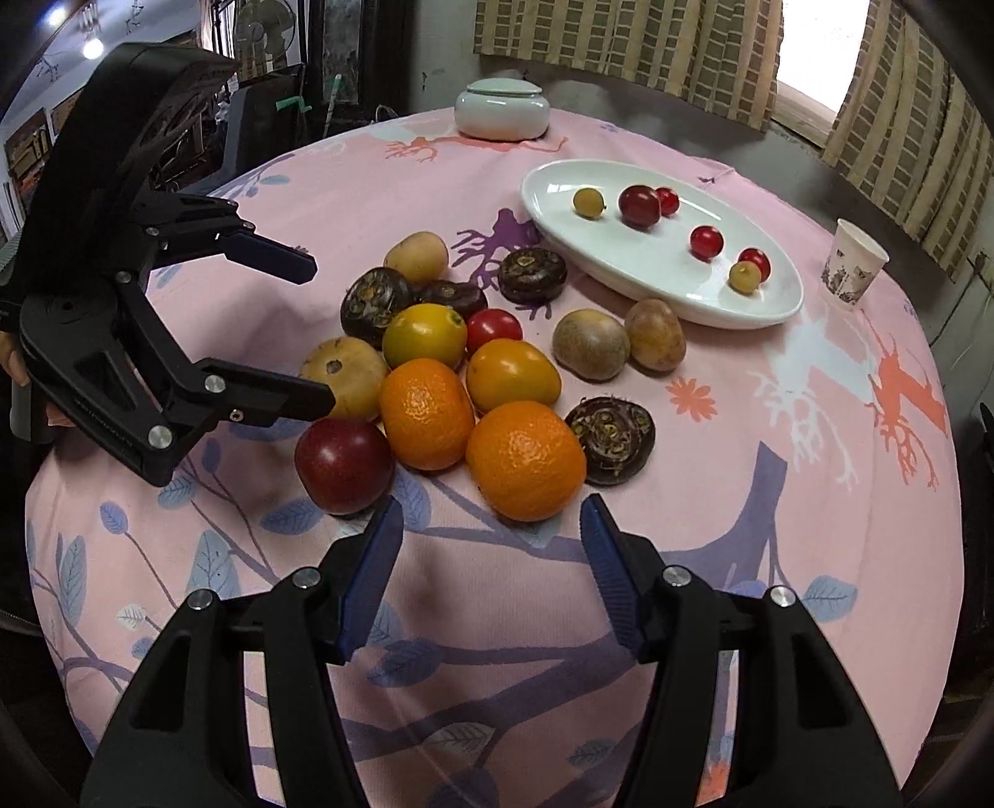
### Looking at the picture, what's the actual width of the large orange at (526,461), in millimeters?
about 39 mm

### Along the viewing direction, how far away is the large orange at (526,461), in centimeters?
about 12.9 cm

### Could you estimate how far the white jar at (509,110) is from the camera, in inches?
about 15.8 in

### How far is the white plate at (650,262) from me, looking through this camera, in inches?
about 10.5 in

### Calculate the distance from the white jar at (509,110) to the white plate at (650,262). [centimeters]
about 32.9 cm

